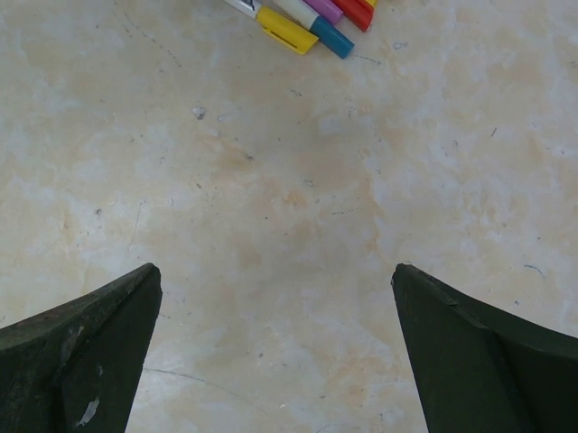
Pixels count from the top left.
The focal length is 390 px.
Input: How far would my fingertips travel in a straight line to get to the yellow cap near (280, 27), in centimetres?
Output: 17.9 cm
